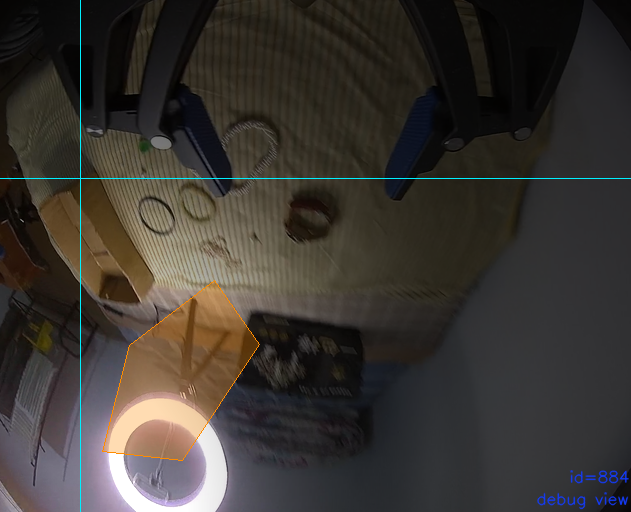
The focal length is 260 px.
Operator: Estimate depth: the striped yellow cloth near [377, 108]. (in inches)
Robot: Approx. 8.8 inches
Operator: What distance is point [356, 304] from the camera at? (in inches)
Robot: Approx. 17.2 inches
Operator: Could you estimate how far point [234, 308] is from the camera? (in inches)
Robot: Approx. 19.2 inches
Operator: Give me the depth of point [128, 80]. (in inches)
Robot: Approx. 7.6 inches
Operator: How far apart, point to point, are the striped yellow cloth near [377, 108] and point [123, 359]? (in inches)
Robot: Approx. 94.7 inches
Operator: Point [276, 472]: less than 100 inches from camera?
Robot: Yep
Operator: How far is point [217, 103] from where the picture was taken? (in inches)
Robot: Approx. 9.0 inches
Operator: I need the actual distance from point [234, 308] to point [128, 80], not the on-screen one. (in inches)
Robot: Approx. 17.5 inches
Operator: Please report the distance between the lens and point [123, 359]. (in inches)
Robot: Approx. 62.2 inches
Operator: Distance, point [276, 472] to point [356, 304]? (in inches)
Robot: Approx. 54.2 inches
